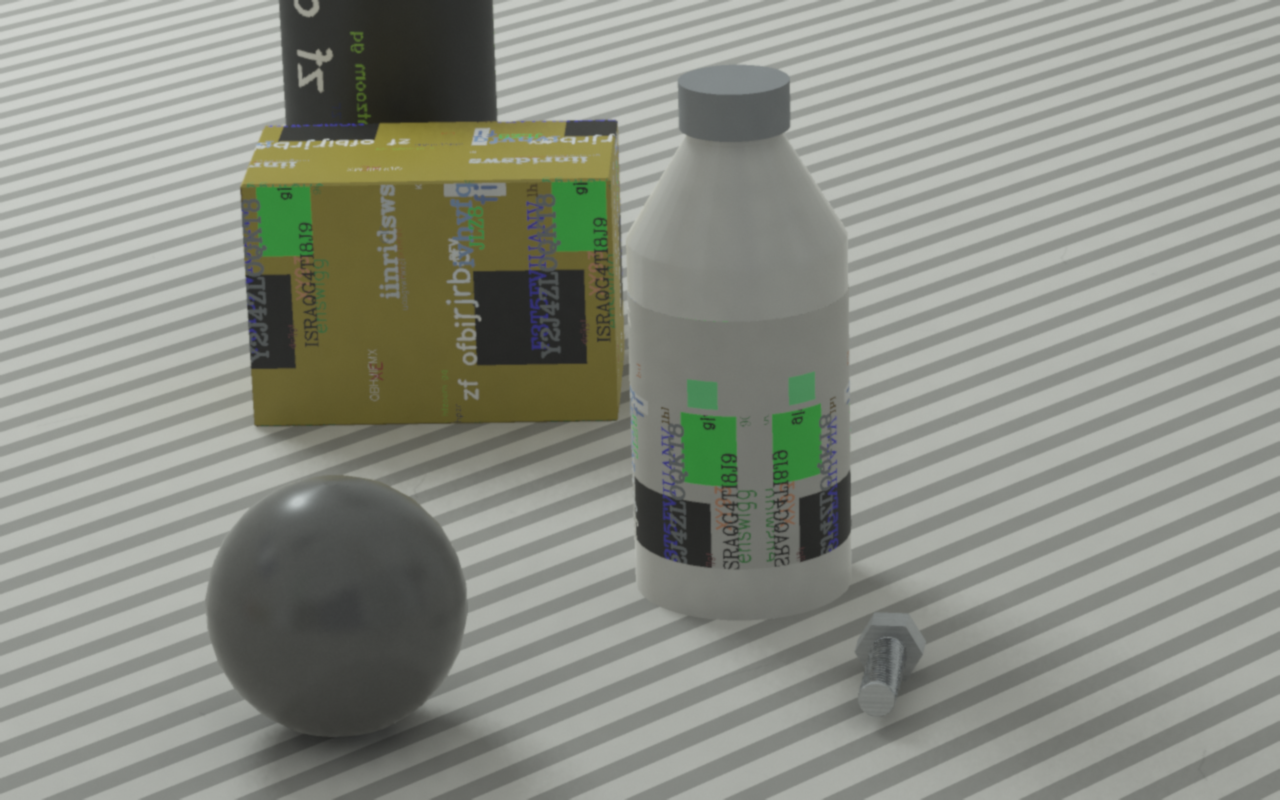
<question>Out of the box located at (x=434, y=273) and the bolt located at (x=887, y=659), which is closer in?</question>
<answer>The bolt, it seems.</answer>
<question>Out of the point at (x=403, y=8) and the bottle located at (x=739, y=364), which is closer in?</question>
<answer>The bottle located at (x=739, y=364), it seems.</answer>
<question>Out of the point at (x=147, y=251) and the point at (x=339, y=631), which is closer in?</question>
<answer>The point at (x=339, y=631), it seems.</answer>
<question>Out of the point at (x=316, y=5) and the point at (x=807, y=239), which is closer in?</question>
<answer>The point at (x=807, y=239), it seems.</answer>
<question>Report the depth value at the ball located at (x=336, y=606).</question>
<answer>Roughly 106.8 cm from the viewpoint.</answer>
